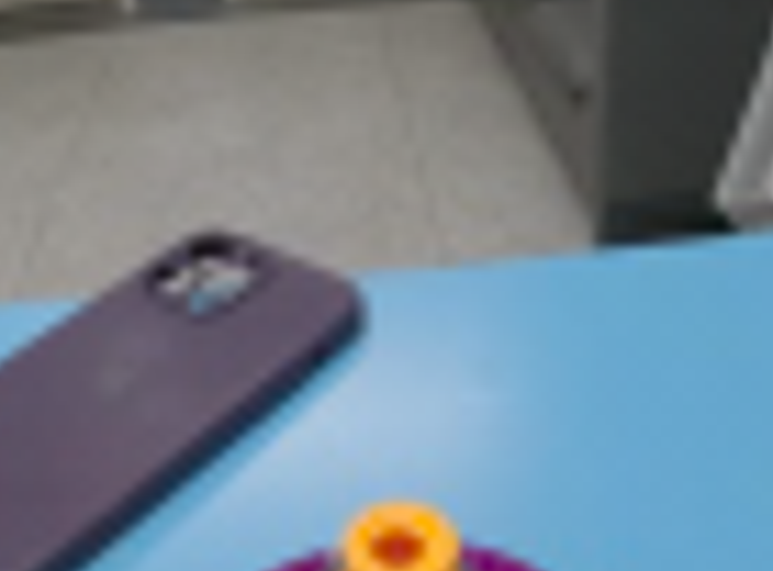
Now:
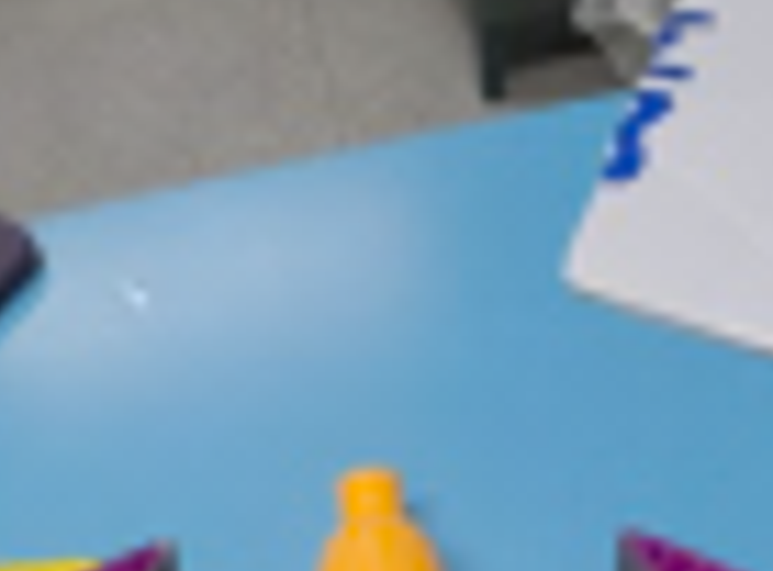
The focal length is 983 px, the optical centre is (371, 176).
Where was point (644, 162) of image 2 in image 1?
out of view
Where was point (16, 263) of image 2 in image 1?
[342, 317]
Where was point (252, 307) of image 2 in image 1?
[624, 387]
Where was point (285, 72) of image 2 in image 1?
[396, 229]
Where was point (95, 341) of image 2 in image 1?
[443, 411]
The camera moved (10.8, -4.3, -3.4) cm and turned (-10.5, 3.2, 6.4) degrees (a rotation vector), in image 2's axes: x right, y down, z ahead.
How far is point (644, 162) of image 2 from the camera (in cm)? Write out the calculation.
Same point in image 1: out of view, so can't triangulate
Depth ≈ 36.3 cm
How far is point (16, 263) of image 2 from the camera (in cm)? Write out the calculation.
Same point in image 1: (342, 317)
Lens distortion: too large to triangulate
Depth ≈ 35.1 cm
